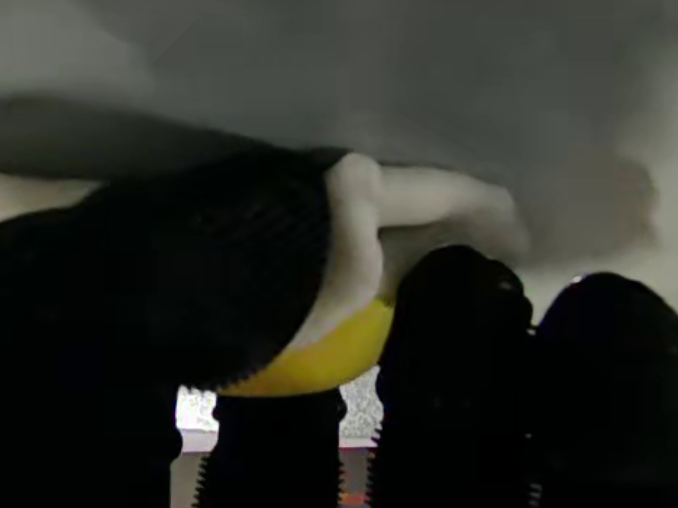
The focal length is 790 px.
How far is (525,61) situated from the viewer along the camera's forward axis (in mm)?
81

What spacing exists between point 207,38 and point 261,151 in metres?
0.02

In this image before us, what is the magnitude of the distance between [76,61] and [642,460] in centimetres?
8.3

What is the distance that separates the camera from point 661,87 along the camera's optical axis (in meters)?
0.09

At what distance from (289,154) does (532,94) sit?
0.094 feet

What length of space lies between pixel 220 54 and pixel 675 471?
78mm

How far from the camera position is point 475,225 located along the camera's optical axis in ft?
0.36

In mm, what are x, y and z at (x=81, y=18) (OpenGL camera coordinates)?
(-24, 22, -73)

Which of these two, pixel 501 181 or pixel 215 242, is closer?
pixel 215 242

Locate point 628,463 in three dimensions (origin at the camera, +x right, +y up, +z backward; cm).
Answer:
(3.6, -2.7, -10.4)

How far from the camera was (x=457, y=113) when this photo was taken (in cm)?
8.9

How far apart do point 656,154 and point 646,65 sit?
0.02 m

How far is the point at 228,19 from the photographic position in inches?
2.94

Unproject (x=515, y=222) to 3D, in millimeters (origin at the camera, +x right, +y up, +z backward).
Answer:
(23, 4, -111)

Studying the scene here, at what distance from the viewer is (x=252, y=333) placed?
84mm

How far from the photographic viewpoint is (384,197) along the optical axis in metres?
0.10

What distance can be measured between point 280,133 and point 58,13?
0.03 meters

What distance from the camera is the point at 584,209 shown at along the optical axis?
0.11 meters

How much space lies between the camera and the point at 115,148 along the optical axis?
0.313ft
